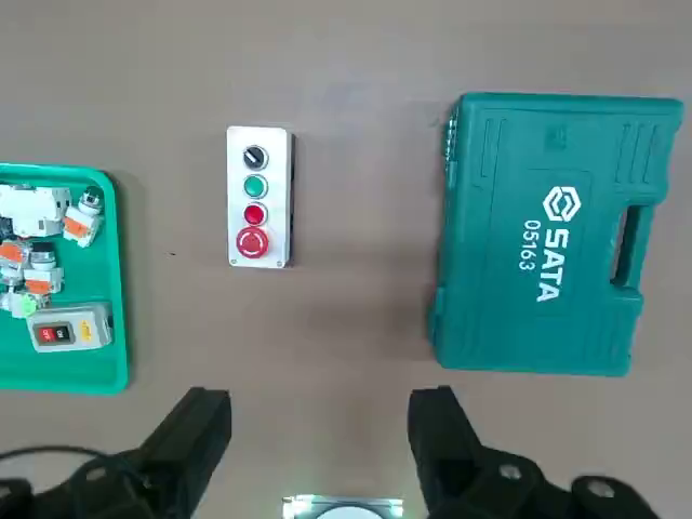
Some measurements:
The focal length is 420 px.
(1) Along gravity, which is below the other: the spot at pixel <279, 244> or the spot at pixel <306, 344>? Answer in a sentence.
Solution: The spot at pixel <306, 344> is lower.
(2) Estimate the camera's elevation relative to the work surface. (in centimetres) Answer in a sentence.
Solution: The camera is at 57.3 centimeters.
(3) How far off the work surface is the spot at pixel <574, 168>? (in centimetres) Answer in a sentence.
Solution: It's 7.2 centimeters up.
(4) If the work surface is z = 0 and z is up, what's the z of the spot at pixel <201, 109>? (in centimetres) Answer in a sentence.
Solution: It's 0.0 centimeters up.
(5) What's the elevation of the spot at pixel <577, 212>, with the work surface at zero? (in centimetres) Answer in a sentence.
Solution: It's 7.3 centimeters up.
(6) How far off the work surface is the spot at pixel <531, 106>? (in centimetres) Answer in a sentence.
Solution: It's 7.2 centimeters up.
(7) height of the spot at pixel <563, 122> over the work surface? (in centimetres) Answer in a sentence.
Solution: Its height is 7.2 centimeters.
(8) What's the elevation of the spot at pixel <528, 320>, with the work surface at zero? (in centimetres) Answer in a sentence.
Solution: Its height is 7.5 centimeters.
